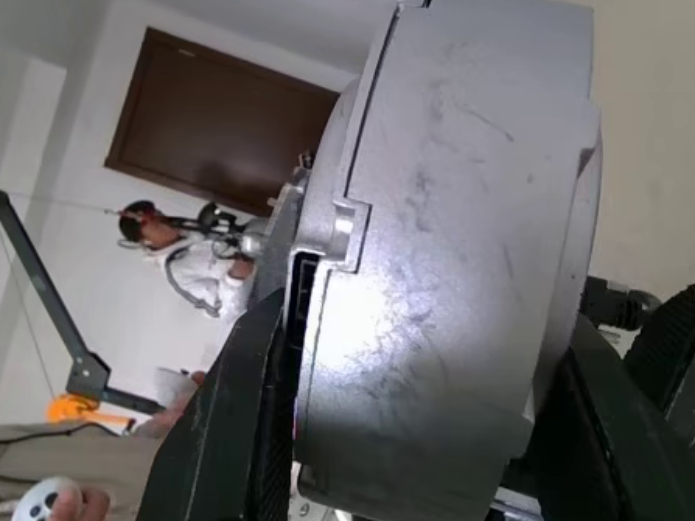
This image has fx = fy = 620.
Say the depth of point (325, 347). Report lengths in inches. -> 2.9
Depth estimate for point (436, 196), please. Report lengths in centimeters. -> 7.4
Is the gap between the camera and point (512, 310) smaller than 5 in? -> Yep
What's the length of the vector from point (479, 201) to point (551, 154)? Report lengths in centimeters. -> 1.1
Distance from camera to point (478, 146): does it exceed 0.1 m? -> Nope
